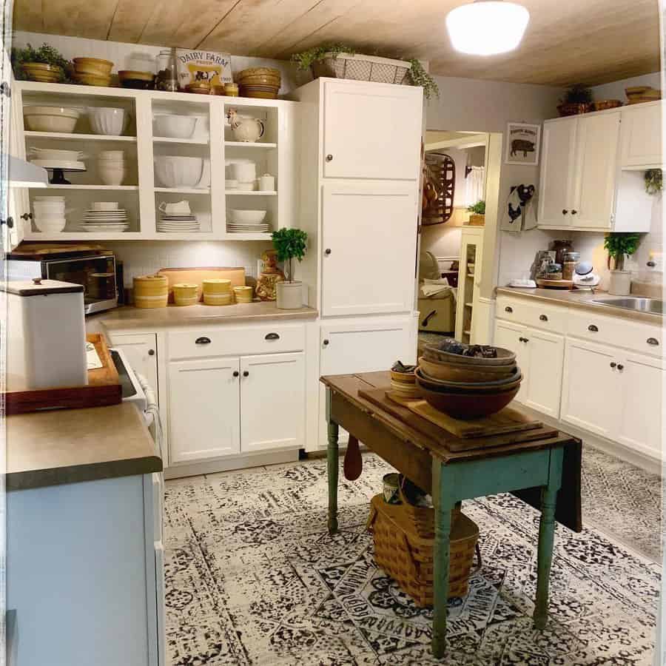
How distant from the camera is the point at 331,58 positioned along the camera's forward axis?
3.56 m

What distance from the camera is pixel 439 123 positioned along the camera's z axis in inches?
179

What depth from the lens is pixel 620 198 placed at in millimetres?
4355

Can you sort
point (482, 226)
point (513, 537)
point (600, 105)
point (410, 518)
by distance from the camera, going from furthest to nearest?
point (482, 226) > point (600, 105) > point (513, 537) > point (410, 518)

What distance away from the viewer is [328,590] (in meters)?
2.60

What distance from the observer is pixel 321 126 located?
11.8 ft

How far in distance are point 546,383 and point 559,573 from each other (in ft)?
6.39

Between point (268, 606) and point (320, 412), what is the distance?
4.92 feet

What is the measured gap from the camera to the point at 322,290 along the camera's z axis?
3.77 metres

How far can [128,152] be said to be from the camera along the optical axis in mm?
3752

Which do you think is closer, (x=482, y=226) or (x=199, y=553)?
(x=199, y=553)

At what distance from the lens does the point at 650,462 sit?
3801mm

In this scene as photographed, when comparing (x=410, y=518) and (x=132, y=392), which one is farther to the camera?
(x=410, y=518)

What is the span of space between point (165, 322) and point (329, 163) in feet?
4.16

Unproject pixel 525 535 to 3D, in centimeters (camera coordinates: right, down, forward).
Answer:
(91, 96, 306)

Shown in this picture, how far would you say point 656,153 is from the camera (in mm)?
4035

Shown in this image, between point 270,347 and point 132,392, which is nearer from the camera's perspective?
point 132,392

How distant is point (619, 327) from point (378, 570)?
2.16 m

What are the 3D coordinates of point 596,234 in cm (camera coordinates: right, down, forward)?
(200, -75, 493)

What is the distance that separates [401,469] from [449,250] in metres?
6.85

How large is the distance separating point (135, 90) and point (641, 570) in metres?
3.40

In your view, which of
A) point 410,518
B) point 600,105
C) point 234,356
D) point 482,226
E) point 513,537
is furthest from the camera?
point 482,226

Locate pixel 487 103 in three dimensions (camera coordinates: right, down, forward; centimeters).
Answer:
(111, -165, 467)
